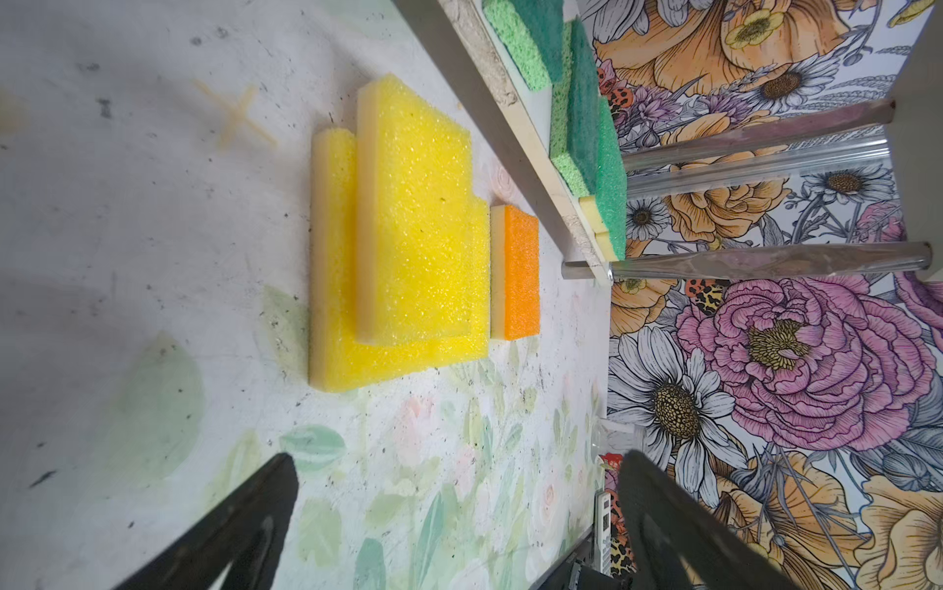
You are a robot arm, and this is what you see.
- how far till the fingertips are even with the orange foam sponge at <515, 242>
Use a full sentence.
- Along the gripper's pointing direction, the orange foam sponge at <515, 242> lies ahead of the fingertips by 22.9 centimetres.
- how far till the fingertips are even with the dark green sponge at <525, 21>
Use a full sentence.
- Along the gripper's pointing direction, the dark green sponge at <525, 21> lies ahead of the fingertips by 15.7 centimetres.
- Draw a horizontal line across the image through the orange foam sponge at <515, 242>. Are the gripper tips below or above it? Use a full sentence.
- The gripper tips appear below the orange foam sponge at <515, 242> in the image.
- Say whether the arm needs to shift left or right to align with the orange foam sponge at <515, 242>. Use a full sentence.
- To center on the orange foam sponge at <515, 242>, the arm must translate right.
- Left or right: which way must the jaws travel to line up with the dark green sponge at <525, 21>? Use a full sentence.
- With the gripper as reference, the dark green sponge at <525, 21> sits to the right.
